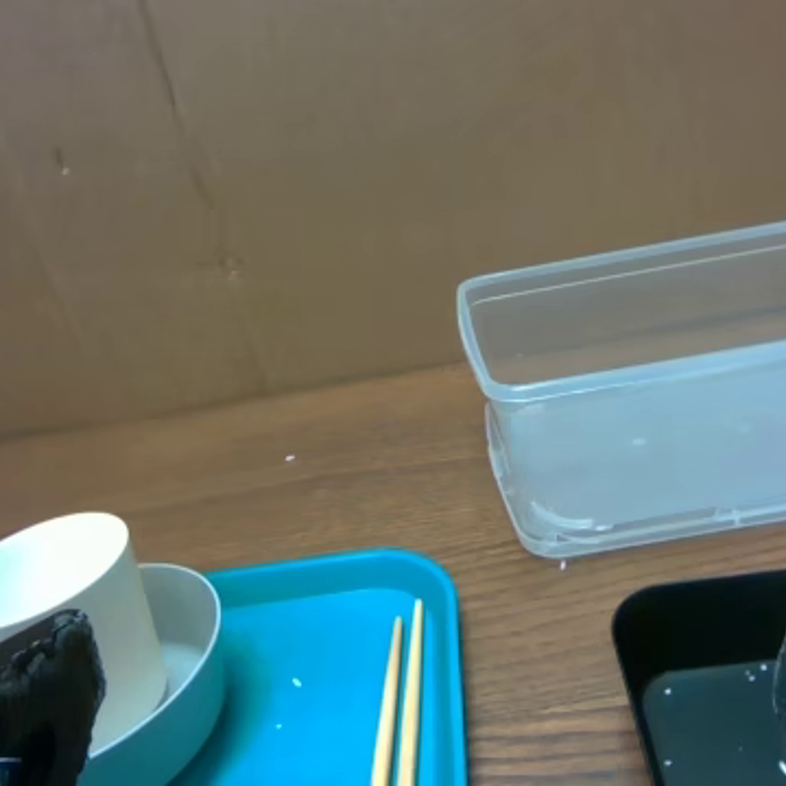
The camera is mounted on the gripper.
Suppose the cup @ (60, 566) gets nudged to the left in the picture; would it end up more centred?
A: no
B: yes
A

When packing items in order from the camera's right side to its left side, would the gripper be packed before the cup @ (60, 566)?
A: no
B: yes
B

